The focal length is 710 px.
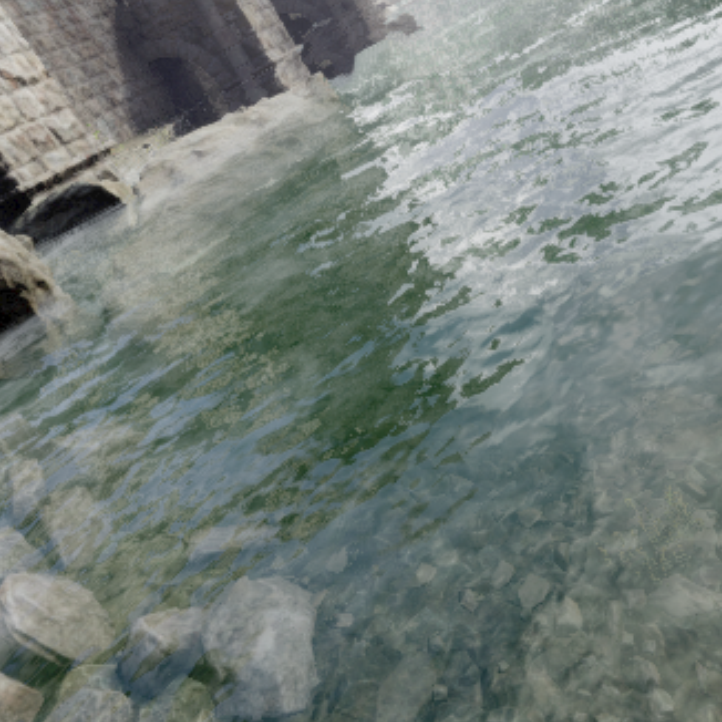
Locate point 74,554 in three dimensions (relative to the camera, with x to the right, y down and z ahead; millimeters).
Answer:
(-1514, 1027, 4279)

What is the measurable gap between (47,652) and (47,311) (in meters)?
4.05

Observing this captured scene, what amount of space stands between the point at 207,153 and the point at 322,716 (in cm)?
843

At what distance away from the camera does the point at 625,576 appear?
2.74 m

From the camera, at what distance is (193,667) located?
3.26 m

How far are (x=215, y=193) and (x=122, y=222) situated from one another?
2.17 m

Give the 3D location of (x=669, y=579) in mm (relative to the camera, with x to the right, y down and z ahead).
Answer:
(1174, 817, 2604)

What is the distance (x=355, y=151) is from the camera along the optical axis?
813cm

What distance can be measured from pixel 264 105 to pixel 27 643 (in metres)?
9.36

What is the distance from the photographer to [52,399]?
20.8ft

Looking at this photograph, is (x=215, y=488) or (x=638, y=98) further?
(x=638, y=98)

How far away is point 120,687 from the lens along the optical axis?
10.7 feet

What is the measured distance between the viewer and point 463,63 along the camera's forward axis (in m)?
12.6

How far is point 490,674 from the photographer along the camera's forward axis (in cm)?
268

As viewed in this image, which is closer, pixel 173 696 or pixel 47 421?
pixel 173 696

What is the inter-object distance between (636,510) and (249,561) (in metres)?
1.95

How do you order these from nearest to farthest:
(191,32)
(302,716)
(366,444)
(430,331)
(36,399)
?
(302,716) < (366,444) < (430,331) < (36,399) < (191,32)

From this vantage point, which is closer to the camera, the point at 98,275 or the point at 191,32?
the point at 98,275

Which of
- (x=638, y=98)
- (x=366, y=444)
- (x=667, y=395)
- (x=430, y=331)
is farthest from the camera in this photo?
(x=638, y=98)

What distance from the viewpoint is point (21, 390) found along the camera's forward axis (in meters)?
6.67

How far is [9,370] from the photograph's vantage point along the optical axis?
7135 mm

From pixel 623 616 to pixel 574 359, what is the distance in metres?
1.71

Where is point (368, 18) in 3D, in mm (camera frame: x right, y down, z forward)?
(379, -13384, 26799)
